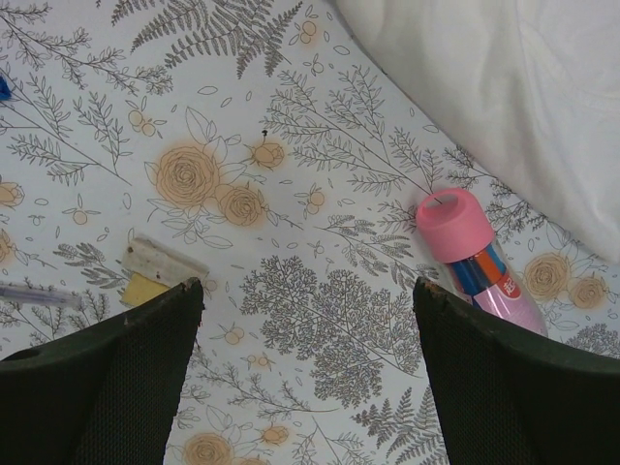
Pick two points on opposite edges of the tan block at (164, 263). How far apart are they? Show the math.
Actual span ≈ 2.3 cm
Edges: (157, 281), (171, 250)
Apparent span = √((171 - 157)² + (281 - 250)²) = 34 px
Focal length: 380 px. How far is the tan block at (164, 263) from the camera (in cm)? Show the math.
Distance = focal length · actual span / apparent span = 380 · 2.3 / 34 = 25.7 cm
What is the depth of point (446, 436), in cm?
11.4
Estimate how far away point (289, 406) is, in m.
0.301
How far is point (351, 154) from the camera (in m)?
0.261
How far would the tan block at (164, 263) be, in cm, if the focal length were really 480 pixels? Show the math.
Distance = focal length · actual span / apparent span = 480 · 2.3 / 34 = 32.5 cm
